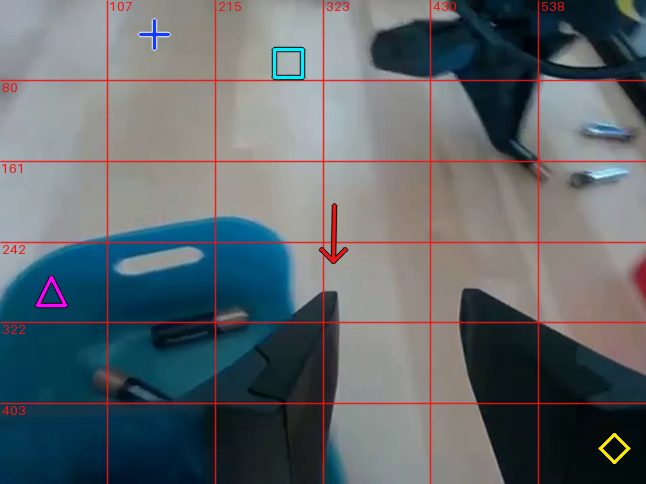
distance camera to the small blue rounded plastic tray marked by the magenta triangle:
178 mm
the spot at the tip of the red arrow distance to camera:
251 mm
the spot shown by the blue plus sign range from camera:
361 mm
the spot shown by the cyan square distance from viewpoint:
353 mm
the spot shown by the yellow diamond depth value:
50 mm
